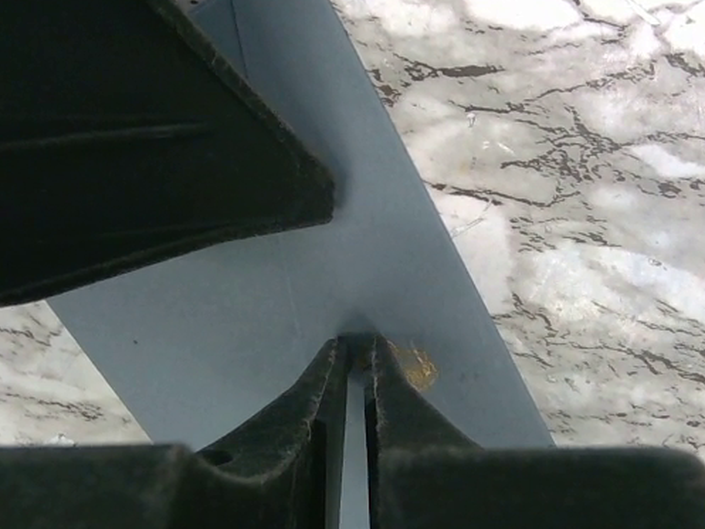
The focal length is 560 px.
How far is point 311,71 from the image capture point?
13.0 centimetres

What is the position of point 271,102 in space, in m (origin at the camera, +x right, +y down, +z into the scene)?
(-0.019, -0.039, 0.134)

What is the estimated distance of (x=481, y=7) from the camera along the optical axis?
0.12 m

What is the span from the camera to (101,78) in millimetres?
93

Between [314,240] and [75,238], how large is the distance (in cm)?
5.9

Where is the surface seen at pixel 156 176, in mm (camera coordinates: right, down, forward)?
(-36, -16, 105)

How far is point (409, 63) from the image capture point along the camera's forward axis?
4.99 inches

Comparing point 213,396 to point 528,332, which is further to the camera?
point 213,396

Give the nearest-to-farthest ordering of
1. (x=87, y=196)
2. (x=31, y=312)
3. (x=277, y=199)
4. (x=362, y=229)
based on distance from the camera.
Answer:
(x=87, y=196)
(x=277, y=199)
(x=362, y=229)
(x=31, y=312)

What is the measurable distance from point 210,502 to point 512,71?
11.2 cm

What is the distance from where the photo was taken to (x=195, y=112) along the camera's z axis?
0.10m

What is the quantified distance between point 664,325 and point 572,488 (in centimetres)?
12.6

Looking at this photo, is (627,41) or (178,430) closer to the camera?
(627,41)

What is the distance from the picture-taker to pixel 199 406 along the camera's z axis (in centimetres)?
16.8

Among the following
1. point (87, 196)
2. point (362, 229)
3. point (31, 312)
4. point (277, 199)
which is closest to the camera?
point (87, 196)

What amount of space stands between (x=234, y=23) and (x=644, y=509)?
128 millimetres

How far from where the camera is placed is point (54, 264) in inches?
3.73

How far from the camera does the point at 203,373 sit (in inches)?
6.46

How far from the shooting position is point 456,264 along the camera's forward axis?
141mm

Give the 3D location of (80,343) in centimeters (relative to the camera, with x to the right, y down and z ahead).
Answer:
(-8.0, 2.4, 16.7)

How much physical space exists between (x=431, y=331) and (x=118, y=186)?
85 mm

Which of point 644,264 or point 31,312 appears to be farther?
point 31,312
